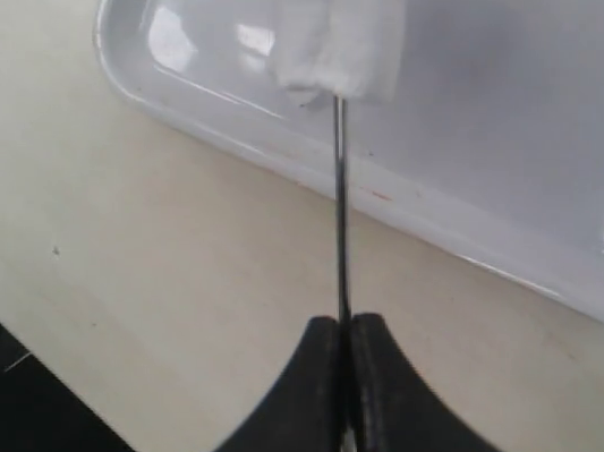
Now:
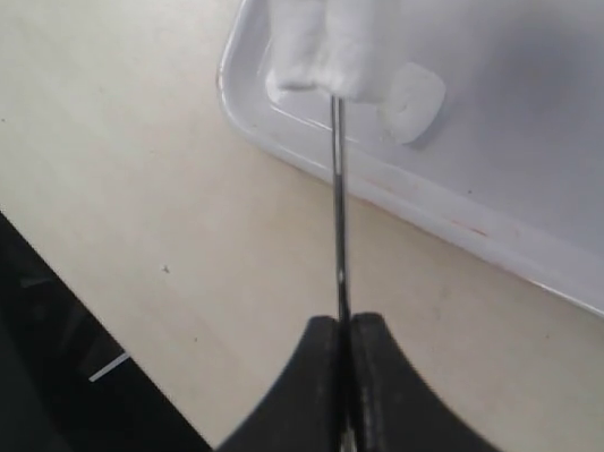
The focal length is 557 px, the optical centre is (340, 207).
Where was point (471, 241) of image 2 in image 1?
[375, 207]
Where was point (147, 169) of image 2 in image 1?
[25, 141]
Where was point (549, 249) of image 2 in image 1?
[452, 211]
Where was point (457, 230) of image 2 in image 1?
[360, 196]
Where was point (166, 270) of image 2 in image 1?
[56, 252]
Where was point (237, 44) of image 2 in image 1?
out of view
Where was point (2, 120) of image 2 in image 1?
out of view
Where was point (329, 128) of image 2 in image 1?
[222, 90]
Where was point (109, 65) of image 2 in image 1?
out of view
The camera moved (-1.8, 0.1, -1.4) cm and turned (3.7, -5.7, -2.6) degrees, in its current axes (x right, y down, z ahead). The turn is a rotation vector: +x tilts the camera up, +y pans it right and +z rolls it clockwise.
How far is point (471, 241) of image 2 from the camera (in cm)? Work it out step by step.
In image 1: (375, 207)
Lens distortion: small
Corrected for the turn = (375, 207) rotated by (-3.7, 5.7, 2.6) degrees = (430, 246)
Parallax in x = 430 − 471 = -41 px
Pixels from centre = 430 − 340 = 90 px
Depth = (focal length × move right − pixels from centre × move ahead) / parallax = (557 × (-1.8) − 90 × (-1.4)) / (-41) = (-1002.6 − (-126)) / (-41) = -876.6 / (-41) = 21.4 cm
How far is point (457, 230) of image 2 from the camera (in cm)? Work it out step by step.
In image 1: (360, 196)
Lens distortion: small
Corrected for the turn = (360, 196) rotated by (-3.7, 5.7, 2.6) degrees = (416, 234)
Parallax in x = 416 − 457 = -41 px
Pixels from centre = 416 − 340 = 76 px
Depth = (focal length × move right − pixels from centre × move ahead) / parallax = (557 × (-1.8) − 76 × (-1.4)) / (-41) = (-1002.6 − (-106.4)) / (-41) = -896.2 / (-41) = 21.9 cm
